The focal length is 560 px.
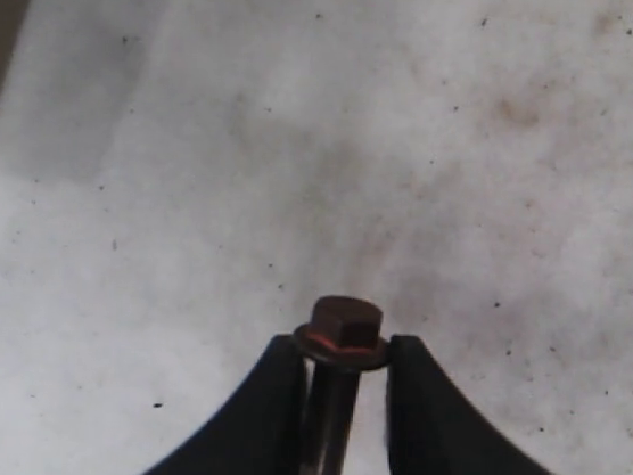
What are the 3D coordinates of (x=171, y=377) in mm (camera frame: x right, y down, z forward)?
(-39, 37, 154)

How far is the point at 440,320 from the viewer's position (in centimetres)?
14.7

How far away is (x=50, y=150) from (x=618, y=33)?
0.140 metres

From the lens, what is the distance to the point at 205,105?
0.138m

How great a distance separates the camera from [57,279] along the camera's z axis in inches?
5.90

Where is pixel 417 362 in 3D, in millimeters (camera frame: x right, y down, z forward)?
(18, 22, 100)

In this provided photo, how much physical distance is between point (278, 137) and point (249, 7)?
0.102ft

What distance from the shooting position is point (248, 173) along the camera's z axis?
0.464ft

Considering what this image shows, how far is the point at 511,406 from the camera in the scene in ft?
0.497

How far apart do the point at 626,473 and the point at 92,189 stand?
0.525ft

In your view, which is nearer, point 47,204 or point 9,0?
point 9,0

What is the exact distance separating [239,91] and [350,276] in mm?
54

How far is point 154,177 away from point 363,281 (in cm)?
5.9

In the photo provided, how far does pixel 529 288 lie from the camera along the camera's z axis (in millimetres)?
144

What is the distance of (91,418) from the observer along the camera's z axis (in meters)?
0.158

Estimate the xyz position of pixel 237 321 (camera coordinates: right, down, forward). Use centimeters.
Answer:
(-2.1, 2.2, 15.0)

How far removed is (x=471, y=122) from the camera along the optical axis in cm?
13.6

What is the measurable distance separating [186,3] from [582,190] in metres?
0.106

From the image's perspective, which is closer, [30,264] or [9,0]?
[9,0]

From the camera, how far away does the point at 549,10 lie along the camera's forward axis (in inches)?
5.09
